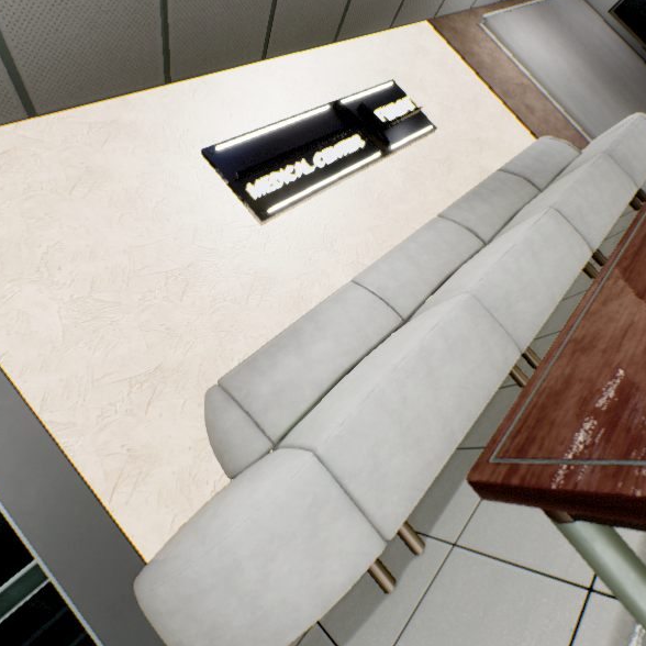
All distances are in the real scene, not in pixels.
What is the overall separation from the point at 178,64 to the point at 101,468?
2929 millimetres

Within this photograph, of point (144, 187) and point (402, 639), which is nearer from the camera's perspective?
point (402, 639)

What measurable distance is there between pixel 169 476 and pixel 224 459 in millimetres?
323

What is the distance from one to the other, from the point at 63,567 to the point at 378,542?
1.49 m

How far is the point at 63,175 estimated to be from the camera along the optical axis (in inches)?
89.9

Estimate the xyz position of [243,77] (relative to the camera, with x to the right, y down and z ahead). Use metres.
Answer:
(-0.73, -2.24, 3.13)

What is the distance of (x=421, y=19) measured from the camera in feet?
14.7

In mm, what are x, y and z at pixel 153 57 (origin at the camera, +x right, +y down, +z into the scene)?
(-1253, -1961, 2528)

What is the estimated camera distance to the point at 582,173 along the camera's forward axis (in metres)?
2.82

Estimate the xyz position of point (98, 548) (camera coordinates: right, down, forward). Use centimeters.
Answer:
(-109, 109, 172)

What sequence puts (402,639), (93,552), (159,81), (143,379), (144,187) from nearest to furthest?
(402,639) < (93,552) < (143,379) < (144,187) < (159,81)

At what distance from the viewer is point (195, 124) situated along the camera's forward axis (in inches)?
109

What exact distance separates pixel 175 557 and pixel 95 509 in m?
0.70

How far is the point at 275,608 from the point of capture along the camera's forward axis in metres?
1.24

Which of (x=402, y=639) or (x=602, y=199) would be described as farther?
(x=602, y=199)

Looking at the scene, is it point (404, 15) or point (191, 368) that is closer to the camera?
point (191, 368)

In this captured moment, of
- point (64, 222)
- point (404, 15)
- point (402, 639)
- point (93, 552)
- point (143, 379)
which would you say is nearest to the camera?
point (402, 639)

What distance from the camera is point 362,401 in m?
1.50

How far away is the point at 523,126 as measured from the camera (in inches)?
179

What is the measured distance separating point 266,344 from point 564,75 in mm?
6313

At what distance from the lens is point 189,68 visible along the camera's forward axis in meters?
2.80

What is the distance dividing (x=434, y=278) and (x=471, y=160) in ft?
6.81

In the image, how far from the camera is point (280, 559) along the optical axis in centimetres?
125
